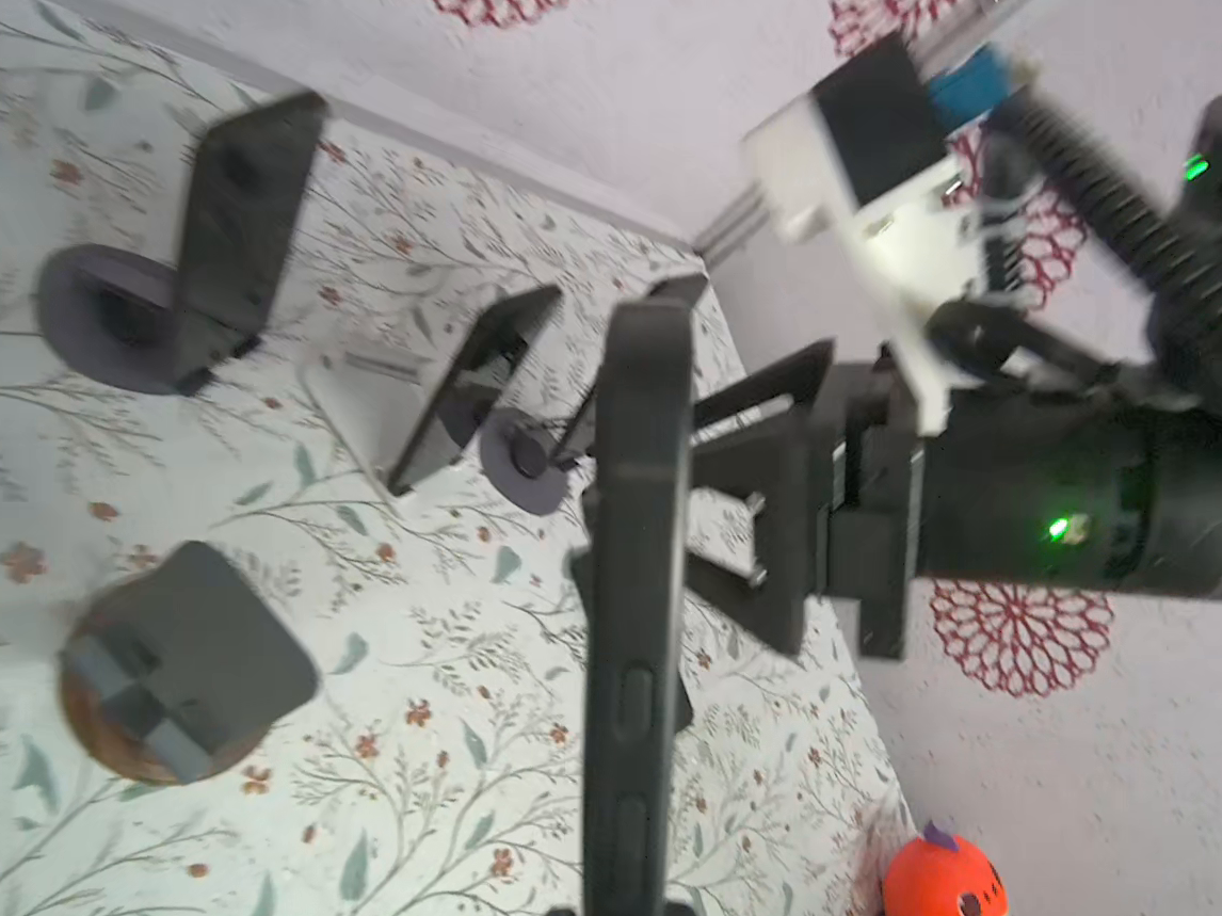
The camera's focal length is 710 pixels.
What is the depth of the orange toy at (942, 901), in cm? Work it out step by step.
Real span ≈ 10.5 cm
Opposite edges: (884, 908), (1006, 895)
Span in pixels = √((1006 − 884)² + (908 − 895)²) = 123 px
Distance = focal length × real span / span in pixels = 710 × 10.5 / 123 = 60.6 cm
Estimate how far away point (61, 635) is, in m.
0.315
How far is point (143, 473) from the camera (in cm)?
36.2
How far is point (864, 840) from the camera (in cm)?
69.3
